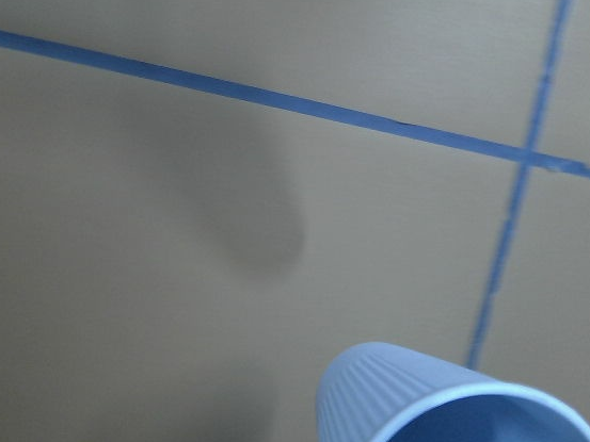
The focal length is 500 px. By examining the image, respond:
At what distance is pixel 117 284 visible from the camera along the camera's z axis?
0.331 m

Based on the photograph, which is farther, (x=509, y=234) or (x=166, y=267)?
(x=509, y=234)

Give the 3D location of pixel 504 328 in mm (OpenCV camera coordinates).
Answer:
(155, 80, 365)

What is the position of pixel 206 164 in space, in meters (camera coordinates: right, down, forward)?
(-0.059, -0.037, 0.331)

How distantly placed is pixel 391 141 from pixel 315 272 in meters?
0.105

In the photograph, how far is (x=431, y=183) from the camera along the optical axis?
350mm

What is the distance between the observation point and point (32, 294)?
0.325 metres

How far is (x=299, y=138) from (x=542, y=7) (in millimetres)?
194

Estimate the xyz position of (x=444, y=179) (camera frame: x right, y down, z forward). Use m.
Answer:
(0.105, -0.029, 0.351)

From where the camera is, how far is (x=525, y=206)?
0.359 metres

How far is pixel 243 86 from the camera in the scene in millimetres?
329

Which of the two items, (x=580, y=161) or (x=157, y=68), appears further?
(x=580, y=161)

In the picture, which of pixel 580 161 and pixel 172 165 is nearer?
pixel 172 165

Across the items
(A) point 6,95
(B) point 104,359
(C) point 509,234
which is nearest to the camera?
(A) point 6,95

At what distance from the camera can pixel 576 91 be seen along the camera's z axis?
0.356m

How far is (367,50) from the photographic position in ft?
1.105

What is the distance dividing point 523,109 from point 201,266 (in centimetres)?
25.2

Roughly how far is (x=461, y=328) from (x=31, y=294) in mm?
298

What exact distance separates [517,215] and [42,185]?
1.072 ft

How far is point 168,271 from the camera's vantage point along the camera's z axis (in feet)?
1.096

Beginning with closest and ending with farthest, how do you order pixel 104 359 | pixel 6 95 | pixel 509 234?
pixel 6 95 < pixel 104 359 < pixel 509 234

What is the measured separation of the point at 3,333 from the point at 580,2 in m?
0.456

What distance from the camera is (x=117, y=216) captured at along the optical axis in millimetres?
327
